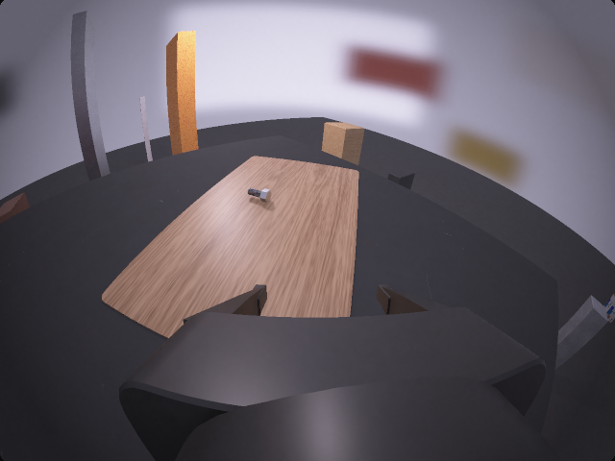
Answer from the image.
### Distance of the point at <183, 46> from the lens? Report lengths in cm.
114.9

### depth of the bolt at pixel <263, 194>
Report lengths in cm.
37.1

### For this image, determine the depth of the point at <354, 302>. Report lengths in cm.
23.2

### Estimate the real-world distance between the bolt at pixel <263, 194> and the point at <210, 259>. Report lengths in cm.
14.9

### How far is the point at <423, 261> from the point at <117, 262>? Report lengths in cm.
40.4

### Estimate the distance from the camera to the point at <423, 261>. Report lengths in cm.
29.1

